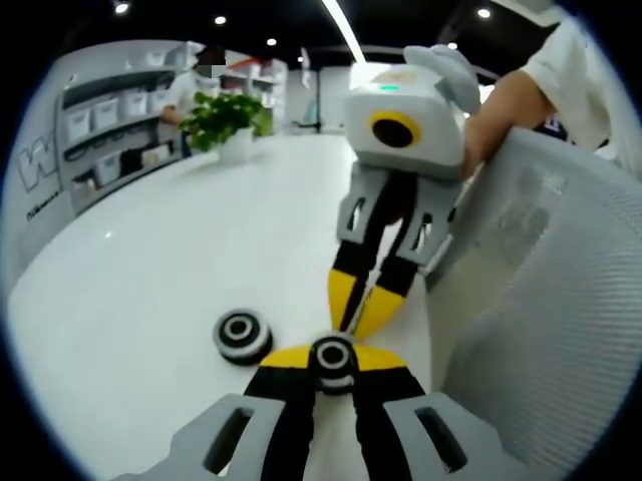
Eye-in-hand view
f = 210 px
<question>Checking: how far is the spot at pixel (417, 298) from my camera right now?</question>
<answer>Looks like 0.184 m.</answer>
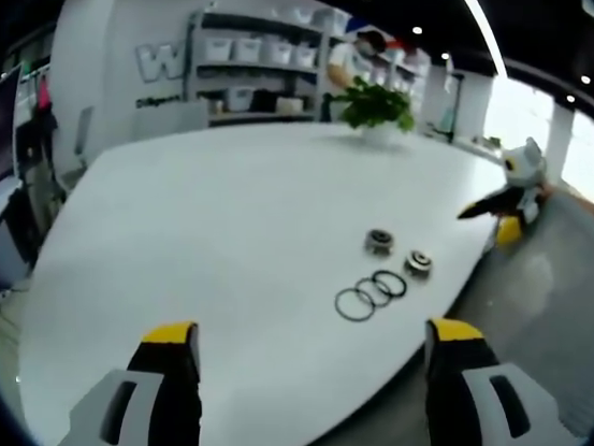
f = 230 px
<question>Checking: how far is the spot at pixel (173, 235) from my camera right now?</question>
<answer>Looks like 0.305 m.</answer>
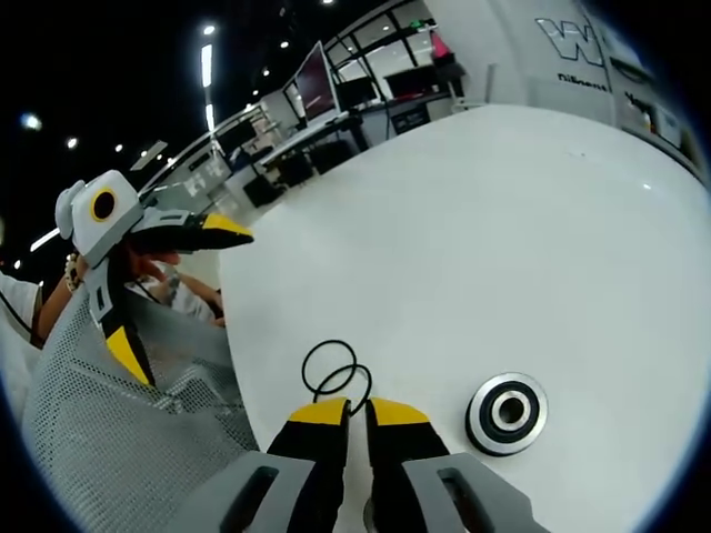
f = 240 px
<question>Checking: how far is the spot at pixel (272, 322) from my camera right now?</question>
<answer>Looks like 0.213 m.</answer>
